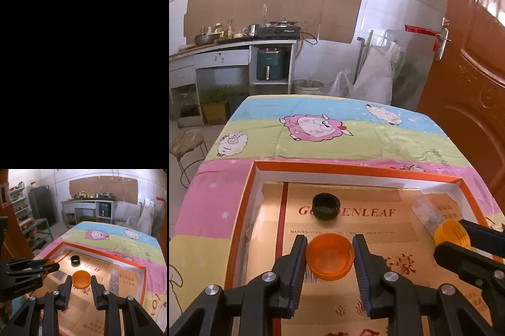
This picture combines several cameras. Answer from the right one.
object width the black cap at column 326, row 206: 31 millimeters
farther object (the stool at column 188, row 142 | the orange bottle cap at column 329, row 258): the stool
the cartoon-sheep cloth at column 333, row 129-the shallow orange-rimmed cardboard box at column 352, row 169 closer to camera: the shallow orange-rimmed cardboard box
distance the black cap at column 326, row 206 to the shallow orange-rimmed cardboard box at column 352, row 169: 54 millimeters
